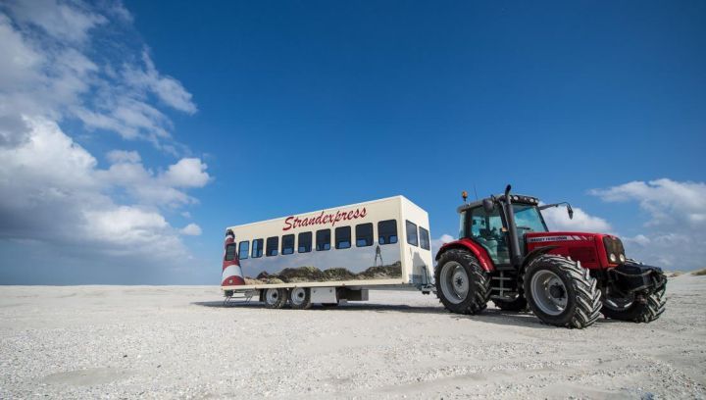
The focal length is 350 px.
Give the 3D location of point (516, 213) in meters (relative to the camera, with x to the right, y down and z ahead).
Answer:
(4.25, 0.34, 9.20)

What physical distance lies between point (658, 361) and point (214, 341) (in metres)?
6.65

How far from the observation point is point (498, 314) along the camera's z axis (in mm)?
9672

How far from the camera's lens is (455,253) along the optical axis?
32.0 feet

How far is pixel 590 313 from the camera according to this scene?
670 centimetres

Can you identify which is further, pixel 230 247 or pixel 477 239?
pixel 230 247

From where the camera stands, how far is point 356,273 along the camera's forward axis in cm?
1223

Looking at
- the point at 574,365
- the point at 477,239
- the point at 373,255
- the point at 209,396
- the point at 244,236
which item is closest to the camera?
the point at 209,396

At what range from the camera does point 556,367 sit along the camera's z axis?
412cm

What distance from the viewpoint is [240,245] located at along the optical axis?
1602 centimetres

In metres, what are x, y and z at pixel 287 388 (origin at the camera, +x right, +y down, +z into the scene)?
(-0.67, 1.95, 3.65)

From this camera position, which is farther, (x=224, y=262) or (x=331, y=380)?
(x=224, y=262)

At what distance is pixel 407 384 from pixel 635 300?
21.7 ft

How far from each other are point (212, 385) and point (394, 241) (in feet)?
26.6

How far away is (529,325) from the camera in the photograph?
291 inches

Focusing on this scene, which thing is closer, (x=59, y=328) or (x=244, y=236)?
(x=59, y=328)

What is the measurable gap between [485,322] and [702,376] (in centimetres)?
449

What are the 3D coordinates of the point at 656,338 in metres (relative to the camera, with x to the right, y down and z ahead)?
(4.99, 2.28, 5.81)

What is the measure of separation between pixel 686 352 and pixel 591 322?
197cm

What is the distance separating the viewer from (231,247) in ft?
53.5

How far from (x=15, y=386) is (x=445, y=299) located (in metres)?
8.87

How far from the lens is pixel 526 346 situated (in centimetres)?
531

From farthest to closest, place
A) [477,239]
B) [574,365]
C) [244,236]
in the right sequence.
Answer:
[244,236] → [477,239] → [574,365]
